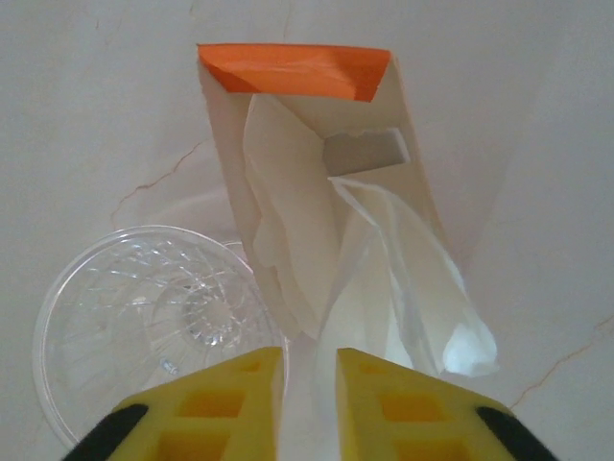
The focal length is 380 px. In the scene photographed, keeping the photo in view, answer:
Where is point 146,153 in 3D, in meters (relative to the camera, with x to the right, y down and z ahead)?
(-0.099, -0.048, 0.234)

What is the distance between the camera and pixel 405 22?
0.220 meters

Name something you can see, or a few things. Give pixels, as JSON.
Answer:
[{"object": "white paper coffee filter", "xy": [307, 240]}]

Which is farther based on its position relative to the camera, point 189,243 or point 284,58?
point 189,243

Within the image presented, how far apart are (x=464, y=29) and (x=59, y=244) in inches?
11.05

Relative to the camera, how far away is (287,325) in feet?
0.473

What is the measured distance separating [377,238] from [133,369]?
0.148 meters

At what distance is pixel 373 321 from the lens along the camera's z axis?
216 mm

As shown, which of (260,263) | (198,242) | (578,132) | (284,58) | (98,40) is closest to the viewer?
(284,58)

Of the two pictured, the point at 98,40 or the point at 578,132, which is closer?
the point at 578,132

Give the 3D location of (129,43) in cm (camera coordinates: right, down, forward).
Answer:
(-11.0, -11.7, 23.3)

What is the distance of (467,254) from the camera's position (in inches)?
8.61

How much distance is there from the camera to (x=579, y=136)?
0.213 m

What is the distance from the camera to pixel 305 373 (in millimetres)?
228

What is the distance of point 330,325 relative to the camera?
216mm

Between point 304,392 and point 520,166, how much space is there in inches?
7.24

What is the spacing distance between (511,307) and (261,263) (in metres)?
0.165

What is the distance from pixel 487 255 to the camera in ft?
0.715
